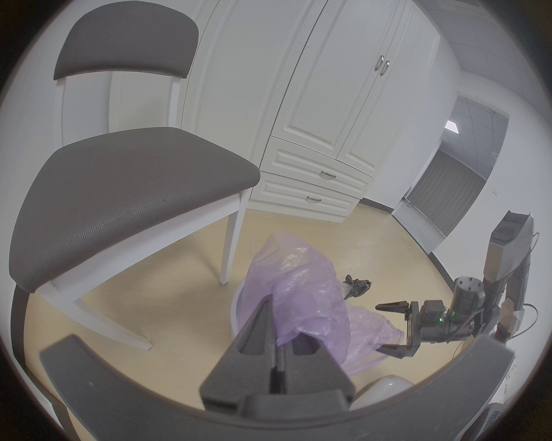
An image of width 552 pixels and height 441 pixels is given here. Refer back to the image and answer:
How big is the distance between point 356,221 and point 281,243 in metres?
1.455

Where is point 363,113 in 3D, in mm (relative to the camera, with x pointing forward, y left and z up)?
(612, -468, 572)

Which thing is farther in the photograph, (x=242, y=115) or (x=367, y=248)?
(x=367, y=248)

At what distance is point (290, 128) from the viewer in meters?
0.626

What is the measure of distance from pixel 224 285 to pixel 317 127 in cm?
81.0

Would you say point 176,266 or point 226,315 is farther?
point 176,266

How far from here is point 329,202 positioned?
3.242 ft

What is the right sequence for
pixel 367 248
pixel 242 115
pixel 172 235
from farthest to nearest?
1. pixel 367 248
2. pixel 242 115
3. pixel 172 235

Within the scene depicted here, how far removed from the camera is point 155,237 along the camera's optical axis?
6.23 inches

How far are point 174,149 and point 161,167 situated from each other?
82 millimetres

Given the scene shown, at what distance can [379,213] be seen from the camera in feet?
6.177

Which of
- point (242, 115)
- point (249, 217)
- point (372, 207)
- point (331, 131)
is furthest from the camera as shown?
point (372, 207)

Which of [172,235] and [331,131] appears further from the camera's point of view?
[331,131]

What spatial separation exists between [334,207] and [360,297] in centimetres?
62.4

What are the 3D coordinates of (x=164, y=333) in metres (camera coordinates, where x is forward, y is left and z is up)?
(0.306, 0.325, -0.328)

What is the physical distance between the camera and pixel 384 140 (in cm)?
73.2

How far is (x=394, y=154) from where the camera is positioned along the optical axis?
1427mm

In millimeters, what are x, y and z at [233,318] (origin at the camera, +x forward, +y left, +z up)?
(233, 76, -175)

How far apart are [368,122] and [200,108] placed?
0.844 m

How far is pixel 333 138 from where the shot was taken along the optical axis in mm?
691

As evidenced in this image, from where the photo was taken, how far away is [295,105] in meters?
0.557

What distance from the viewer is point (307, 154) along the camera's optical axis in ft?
2.372

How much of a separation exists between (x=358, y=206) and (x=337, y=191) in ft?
3.282
